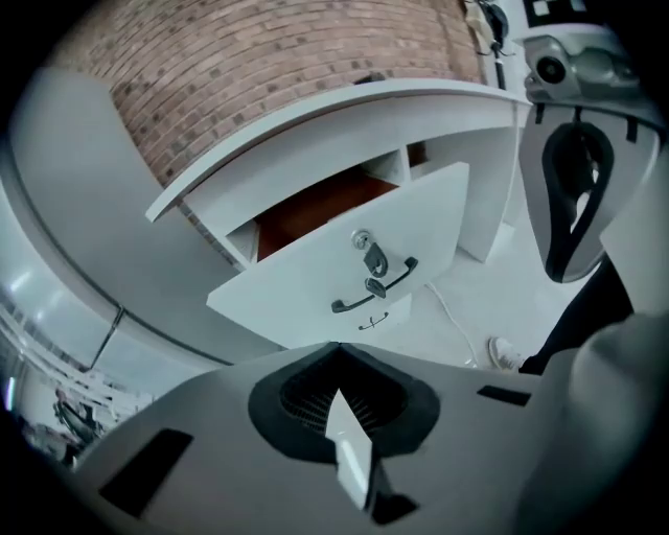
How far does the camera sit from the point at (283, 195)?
That's 19.7 centimetres.
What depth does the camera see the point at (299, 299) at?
Around 15.1 centimetres.
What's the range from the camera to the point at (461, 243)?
Estimated at 76.3 centimetres.
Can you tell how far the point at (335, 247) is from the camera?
The depth is 12.9 centimetres.
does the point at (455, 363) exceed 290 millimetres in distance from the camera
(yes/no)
yes
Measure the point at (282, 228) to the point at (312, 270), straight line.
Best guess: 30.2 centimetres.
